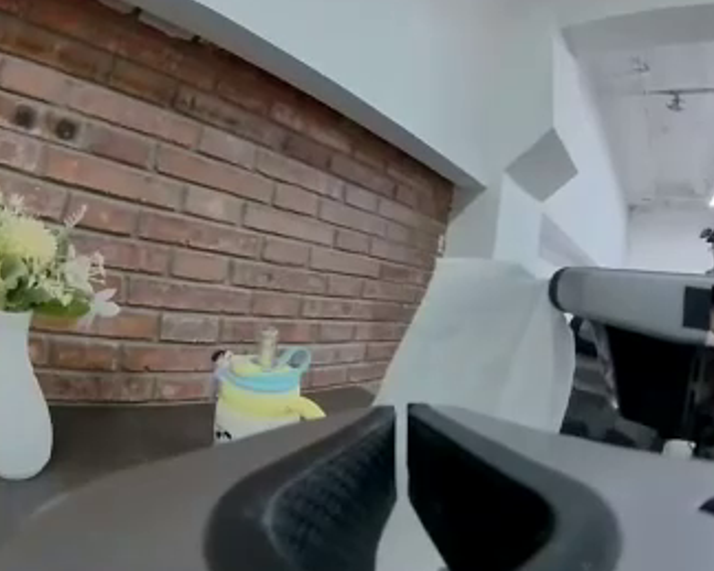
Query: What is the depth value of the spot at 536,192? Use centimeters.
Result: 117.0cm.
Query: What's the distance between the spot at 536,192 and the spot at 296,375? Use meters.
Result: 1.171m.
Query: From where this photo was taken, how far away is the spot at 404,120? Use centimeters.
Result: 72.2cm.
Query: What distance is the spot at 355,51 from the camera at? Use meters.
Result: 0.595m.
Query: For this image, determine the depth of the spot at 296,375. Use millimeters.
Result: 475mm.
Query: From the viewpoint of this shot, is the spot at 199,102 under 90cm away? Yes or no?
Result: Yes.
